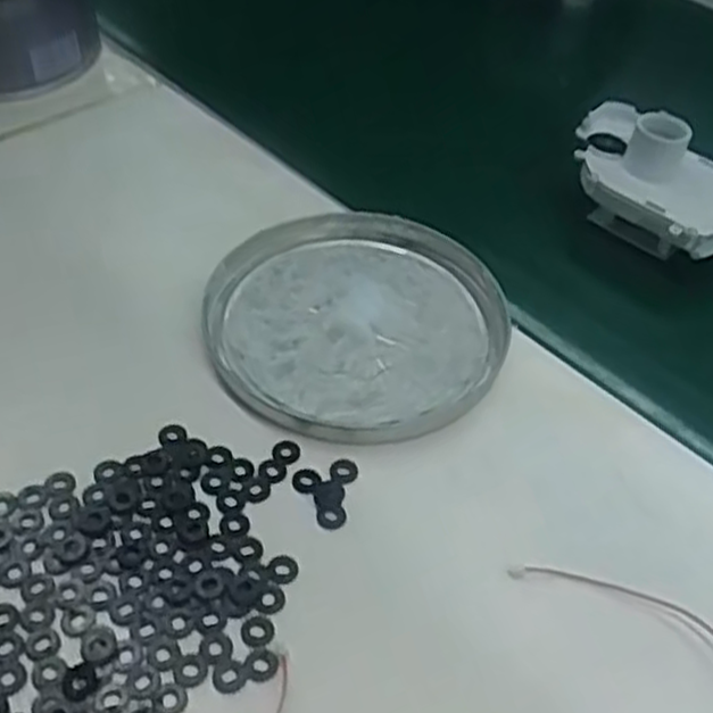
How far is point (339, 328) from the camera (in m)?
0.379
